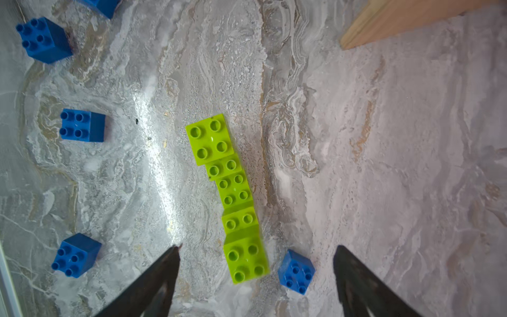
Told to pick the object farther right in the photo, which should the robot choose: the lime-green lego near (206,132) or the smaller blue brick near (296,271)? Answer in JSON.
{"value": "the smaller blue brick"}
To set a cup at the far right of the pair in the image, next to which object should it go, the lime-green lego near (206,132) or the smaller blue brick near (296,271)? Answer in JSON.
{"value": "the smaller blue brick"}
